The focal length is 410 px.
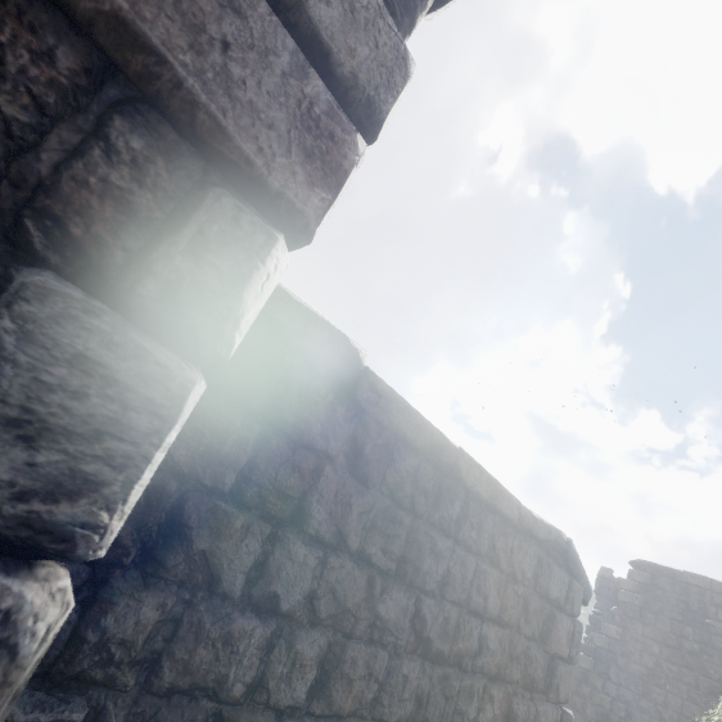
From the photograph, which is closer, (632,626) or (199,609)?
(199,609)

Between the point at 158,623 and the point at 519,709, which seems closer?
the point at 158,623

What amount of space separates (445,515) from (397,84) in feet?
9.52

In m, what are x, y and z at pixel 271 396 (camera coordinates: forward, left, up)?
(2.22, 0.48, -0.19)

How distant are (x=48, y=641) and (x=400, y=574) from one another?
2.54 metres

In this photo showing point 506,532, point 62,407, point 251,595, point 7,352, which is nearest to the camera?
point 7,352

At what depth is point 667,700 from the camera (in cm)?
1250

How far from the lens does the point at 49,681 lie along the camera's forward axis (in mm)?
1539

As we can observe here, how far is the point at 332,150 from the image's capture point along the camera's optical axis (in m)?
1.04

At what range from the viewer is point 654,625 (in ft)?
44.8

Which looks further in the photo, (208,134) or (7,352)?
(208,134)

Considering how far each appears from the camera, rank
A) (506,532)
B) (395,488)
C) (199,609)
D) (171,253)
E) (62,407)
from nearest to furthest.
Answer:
(62,407) < (171,253) < (199,609) < (395,488) < (506,532)

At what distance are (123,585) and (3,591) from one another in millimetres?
1351

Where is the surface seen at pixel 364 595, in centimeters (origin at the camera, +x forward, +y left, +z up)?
(261, -2, -149)

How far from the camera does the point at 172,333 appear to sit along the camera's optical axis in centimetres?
78

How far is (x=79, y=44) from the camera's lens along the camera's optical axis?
729 millimetres

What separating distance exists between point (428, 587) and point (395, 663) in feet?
1.73

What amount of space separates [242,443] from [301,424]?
0.36m

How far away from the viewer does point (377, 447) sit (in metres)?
2.74

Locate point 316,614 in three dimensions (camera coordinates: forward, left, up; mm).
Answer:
(2353, 253, -1456)

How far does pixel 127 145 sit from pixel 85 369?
42cm

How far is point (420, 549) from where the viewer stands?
2997 millimetres

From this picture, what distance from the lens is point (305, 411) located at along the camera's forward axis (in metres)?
2.36
